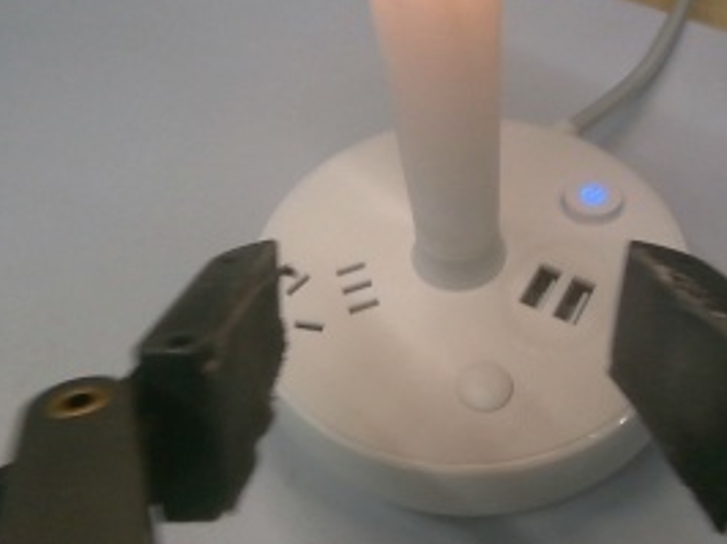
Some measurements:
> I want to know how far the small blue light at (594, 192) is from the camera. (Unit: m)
0.161 m.
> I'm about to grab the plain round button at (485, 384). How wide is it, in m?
0.012 m.
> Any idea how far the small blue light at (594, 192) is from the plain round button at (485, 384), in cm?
6.4 cm.
